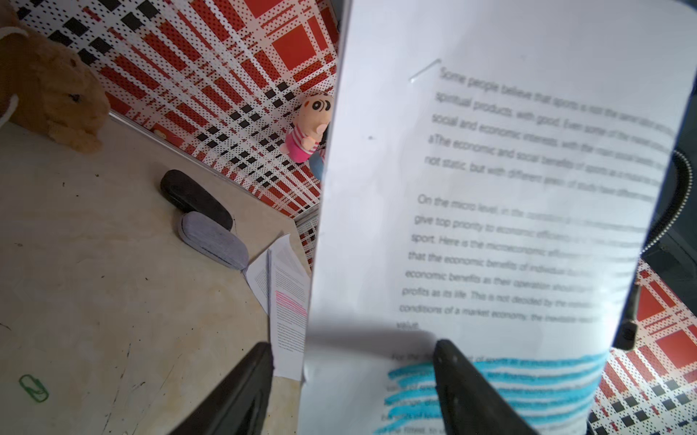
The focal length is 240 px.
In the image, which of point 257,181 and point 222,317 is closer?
point 222,317

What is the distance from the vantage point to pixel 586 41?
3.03 inches

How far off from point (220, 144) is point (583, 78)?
0.727 metres

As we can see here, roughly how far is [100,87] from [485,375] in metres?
0.520

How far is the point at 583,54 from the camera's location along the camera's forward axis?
0.078m

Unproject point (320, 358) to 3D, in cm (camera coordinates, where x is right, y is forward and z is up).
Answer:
(-1.2, 8.9, -4.9)

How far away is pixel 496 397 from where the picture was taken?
0.067 m

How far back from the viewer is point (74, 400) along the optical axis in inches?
9.51

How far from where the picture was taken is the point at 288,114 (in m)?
0.648

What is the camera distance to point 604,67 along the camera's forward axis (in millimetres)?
79

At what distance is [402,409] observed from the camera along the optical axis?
97 mm

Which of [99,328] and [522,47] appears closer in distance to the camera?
[522,47]

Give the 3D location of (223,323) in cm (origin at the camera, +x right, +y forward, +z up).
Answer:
(-23.5, 44.4, -18.4)

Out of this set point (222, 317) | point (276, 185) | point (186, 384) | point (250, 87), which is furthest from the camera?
point (276, 185)

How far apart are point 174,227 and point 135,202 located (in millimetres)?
69

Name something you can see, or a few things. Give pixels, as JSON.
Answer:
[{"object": "brown plush toy", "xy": [48, 86]}]

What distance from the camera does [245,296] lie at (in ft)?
1.742

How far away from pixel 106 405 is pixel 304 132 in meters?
0.522
